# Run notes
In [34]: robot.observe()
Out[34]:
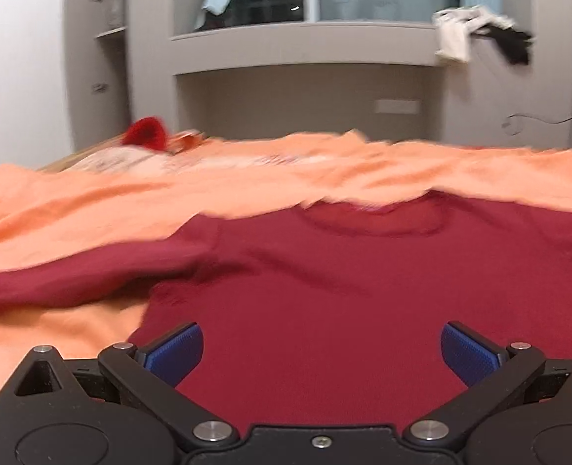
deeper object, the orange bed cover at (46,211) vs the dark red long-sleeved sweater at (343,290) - The orange bed cover.
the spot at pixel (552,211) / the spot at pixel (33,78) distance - 6 ft.
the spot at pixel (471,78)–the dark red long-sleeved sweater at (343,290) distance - 5 ft.
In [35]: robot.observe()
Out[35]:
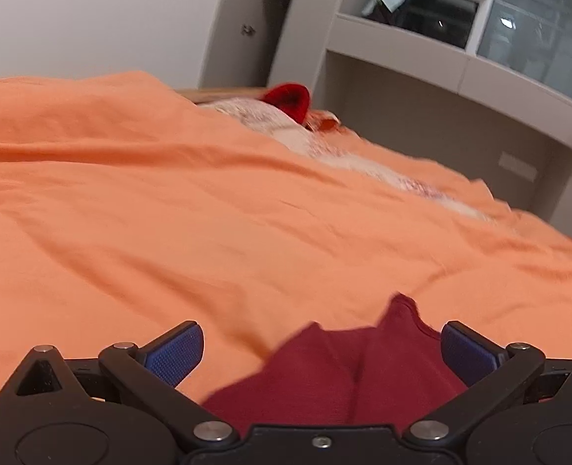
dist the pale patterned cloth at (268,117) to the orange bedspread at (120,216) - 2 ft.
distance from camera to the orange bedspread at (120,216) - 1 ft.
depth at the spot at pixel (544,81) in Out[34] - 5 ft.
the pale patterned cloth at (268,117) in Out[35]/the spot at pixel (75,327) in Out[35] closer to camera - The spot at pixel (75,327) in Out[35].
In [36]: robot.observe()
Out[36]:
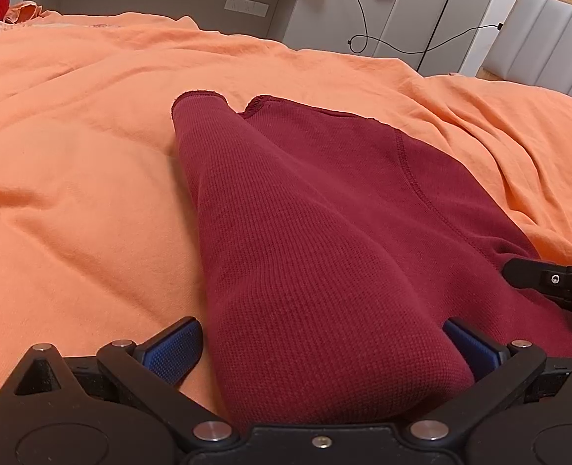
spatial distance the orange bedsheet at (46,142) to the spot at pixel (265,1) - 7 ft.
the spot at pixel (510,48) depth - 4 ft.
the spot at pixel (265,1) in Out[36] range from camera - 6 ft.
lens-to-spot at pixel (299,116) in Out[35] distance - 4 ft.
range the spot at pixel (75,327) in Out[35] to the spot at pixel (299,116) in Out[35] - 4 ft.
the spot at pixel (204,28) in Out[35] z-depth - 5 ft.
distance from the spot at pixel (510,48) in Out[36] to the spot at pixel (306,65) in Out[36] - 4 ft.
